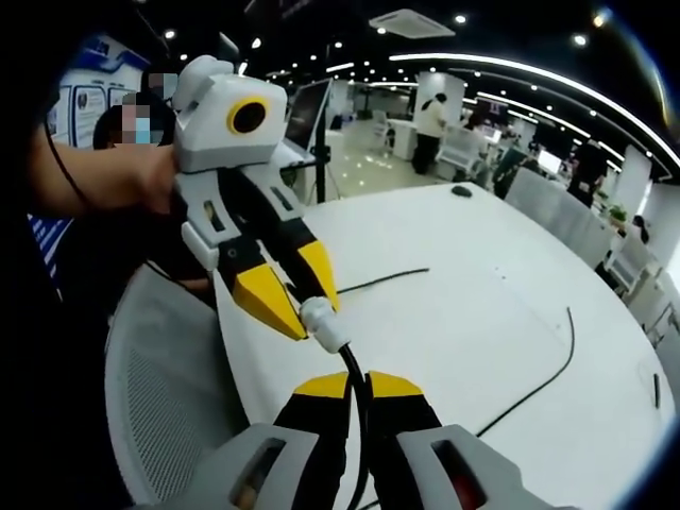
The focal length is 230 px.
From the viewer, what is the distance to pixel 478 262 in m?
0.51

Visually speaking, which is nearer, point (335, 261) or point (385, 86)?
point (335, 261)

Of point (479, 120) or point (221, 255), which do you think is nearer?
point (221, 255)

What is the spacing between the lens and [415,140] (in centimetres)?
368.1

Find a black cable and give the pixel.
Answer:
(358,398)

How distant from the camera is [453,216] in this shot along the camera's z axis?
69.9 centimetres

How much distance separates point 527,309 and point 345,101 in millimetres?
6055

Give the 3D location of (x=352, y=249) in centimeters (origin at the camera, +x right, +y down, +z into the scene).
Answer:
(0.5, -3.5, 51.9)

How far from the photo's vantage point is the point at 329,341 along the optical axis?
12.2cm

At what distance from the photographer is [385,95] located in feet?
15.38

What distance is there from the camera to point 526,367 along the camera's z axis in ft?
0.95

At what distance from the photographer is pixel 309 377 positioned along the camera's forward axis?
288 millimetres

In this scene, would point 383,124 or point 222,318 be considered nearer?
point 222,318

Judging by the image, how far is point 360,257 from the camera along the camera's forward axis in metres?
0.50

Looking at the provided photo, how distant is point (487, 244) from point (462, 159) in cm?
255.2

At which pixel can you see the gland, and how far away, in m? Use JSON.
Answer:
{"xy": [321, 320], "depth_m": 0.126}

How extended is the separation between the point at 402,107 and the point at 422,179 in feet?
9.84

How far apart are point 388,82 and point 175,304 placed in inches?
263.57

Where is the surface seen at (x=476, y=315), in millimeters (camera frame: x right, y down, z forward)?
(249, 100, 386)
